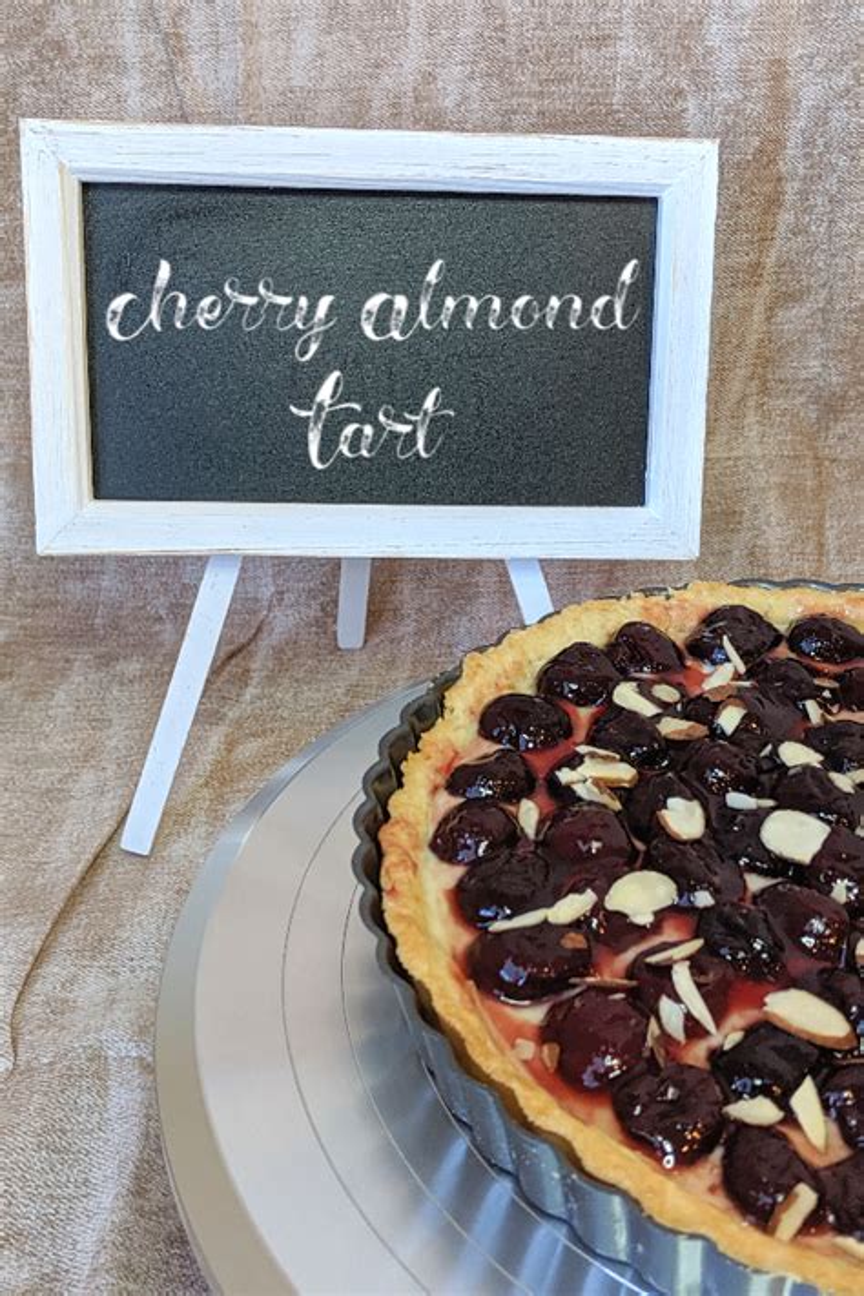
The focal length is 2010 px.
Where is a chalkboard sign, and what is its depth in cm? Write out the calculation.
Pixel: (369, 341)
Edge pixels: (35, 330), (702, 352)
Size in pixels = sqrt((702 - 35)^2 + (352 - 330)^2) = 667 px
True size: about 18.6 cm
Distance from the camera = focal length * true size / size in pixels = 2010 * 18.6 / 667 = 56.1 cm
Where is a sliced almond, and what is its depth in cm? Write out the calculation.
Pixel: (808, 1018)
Edge pixels: (766, 997), (853, 1039)
Size in pixels = sqrt((853 - 766)^2 + (1039 - 997)^2) = 97 px
True size: about 2.0 cm
Distance from the camera = focal length * true size / size in pixels = 2010 * 2.0 / 97 = 41.4 cm
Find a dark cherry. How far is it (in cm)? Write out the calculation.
Pixel: (527, 961)
Edge pixels: (469, 968), (589, 954)
Size in pixels = sqrt((589 - 469)^2 + (968 - 954)^2) = 121 px
True size: about 2.6 cm
Distance from the camera = focal length * true size / size in pixels = 2010 * 2.6 / 121 = 43.2 cm
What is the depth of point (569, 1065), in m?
0.415
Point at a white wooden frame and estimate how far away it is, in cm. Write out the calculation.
Pixel: (361, 170)
Edge pixels: (33, 323), (706, 339)
Size in pixels = sqrt((706 - 33)^2 + (339 - 323)^2) = 673 px
True size: about 18.5 cm
Distance from the camera = focal length * true size / size in pixels = 2010 * 18.5 / 673 = 55.3 cm
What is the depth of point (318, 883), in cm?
50.8
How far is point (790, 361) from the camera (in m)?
0.695
